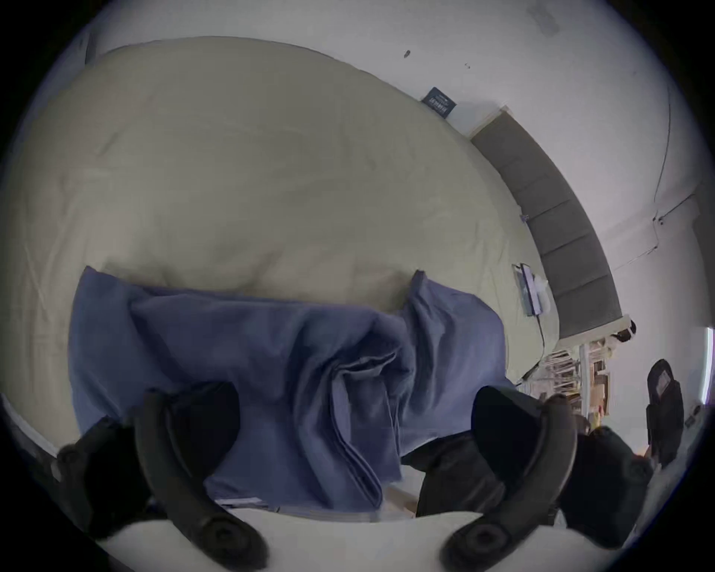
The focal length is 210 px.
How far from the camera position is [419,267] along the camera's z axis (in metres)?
0.233

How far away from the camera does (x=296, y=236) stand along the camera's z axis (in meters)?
0.164

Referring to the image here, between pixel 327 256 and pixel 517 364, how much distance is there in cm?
42.4

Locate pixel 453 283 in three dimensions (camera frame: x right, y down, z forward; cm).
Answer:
(12.8, -0.4, 26.6)

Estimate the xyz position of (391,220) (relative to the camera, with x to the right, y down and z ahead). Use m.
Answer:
(0.038, -0.077, 0.236)

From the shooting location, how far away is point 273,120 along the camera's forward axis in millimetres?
192

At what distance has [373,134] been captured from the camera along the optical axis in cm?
29.7

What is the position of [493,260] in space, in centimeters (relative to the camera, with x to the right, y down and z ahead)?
(28.0, -5.6, 37.9)

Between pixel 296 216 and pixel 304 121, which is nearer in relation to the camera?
pixel 296 216

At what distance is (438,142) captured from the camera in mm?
483

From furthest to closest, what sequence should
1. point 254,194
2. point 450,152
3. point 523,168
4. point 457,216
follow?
1. point 523,168
2. point 450,152
3. point 457,216
4. point 254,194

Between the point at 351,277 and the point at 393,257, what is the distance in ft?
0.194

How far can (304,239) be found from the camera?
16.7 cm

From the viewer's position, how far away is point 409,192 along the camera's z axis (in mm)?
280

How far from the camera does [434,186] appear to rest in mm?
337

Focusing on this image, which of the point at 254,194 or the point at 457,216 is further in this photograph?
the point at 457,216

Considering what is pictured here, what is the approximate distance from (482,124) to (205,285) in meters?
1.394

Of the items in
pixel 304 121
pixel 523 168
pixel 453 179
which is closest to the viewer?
pixel 304 121

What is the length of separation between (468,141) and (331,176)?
1010 mm

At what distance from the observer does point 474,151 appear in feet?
2.420

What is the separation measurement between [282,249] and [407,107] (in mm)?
715

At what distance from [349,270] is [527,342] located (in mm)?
487
